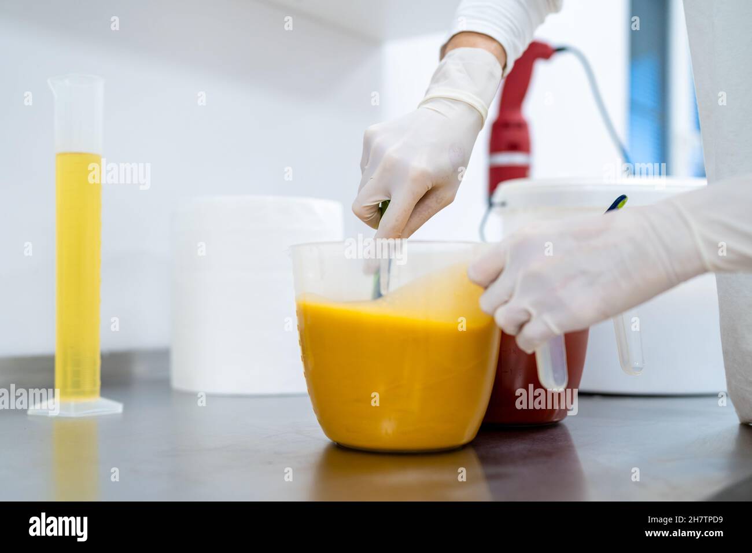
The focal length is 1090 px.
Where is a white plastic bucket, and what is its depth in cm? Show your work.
Pixel: (659, 317)
Opposite edges: (546, 180), (707, 392)
Size in pixels = sqrt((707 - 546)^2 + (392 - 180)^2) = 266 px
Actual size ≈ 31.1 cm
Depth = focal length * actual size / size in pixels = 1090 * 31.1 / 266 = 127.4 cm
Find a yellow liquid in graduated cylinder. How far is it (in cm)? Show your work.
Pixel: (77, 277)
Opposite edges: (77, 153), (77, 399)
Size in pixels = 399 - 153 = 246 px
Actual size ≈ 25.6 cm
Depth = focal length * actual size / size in pixels = 1090 * 25.6 / 246 = 113.4 cm
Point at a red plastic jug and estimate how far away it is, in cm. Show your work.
Pixel: (527, 375)
Opposite edges: (483, 419), (589, 331)
Size in pixels = sqrt((589 - 483)^2 + (419 - 331)^2) = 138 px
Actual size ≈ 13.0 cm
Depth = focal length * actual size / size in pixels = 1090 * 13.0 / 138 = 102.7 cm
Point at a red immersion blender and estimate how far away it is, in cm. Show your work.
Pixel: (511, 357)
Opposite edges: (523, 53), (531, 423)
Size in pixels = sqrt((531 - 523)^2 + (423 - 53)^2) = 370 px
Actual size ≈ 36.0 cm
Depth = focal length * actual size / size in pixels = 1090 * 36.0 / 370 = 106.1 cm
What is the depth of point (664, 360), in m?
1.271
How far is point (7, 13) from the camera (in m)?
1.211
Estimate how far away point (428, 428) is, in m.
0.906
